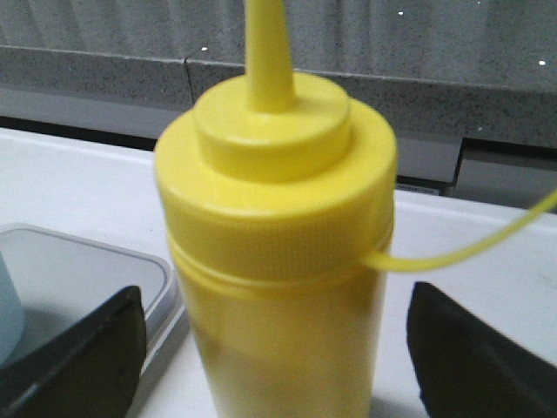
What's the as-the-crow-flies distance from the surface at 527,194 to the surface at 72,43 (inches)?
They're about 16.3 inches apart.
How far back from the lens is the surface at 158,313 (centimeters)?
It's roughly 23.2 centimeters from the lens.
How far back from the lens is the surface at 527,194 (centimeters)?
About 32.9 centimeters from the camera.
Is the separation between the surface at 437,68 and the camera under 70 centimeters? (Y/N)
Y
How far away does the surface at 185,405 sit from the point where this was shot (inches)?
Maybe 8.7 inches.
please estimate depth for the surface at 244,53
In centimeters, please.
36.1 centimeters or so.
